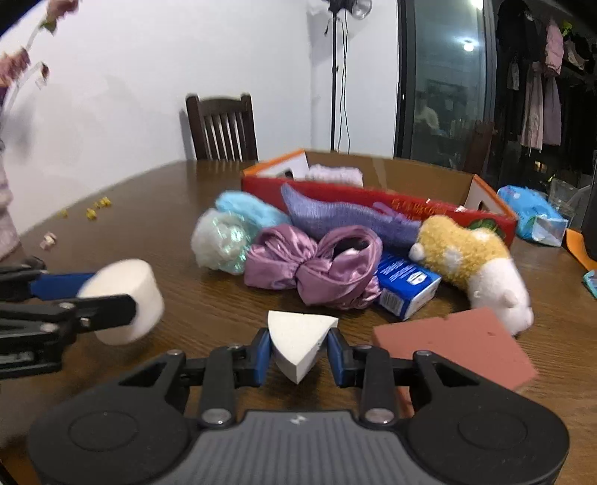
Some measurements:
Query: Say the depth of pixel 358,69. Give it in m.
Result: 1.423 m
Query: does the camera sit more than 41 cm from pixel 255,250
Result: No
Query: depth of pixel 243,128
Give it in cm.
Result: 108.1 cm
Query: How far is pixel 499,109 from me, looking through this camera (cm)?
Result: 208.0 cm
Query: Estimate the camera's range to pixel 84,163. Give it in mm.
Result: 529 mm
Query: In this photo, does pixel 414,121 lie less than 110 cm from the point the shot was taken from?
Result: No
